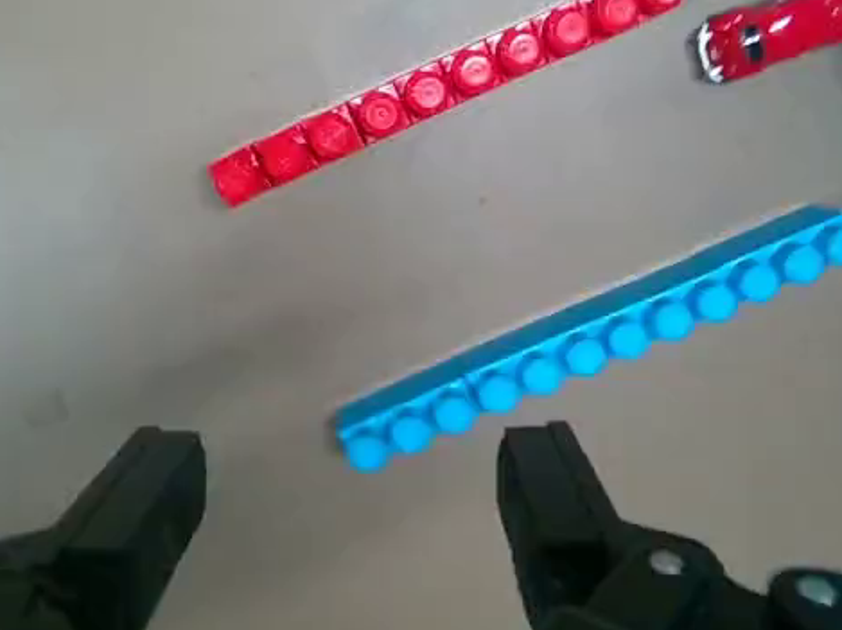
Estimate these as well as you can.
<question>How far into the scene is the blue block at (438, 402), counting from the camera in mm?</question>
<answer>459 millimetres.</answer>
<question>Does the red block at (239, 178) stretch wider than 40 millimetres? Reply YES or NO.</question>
<answer>NO.</answer>
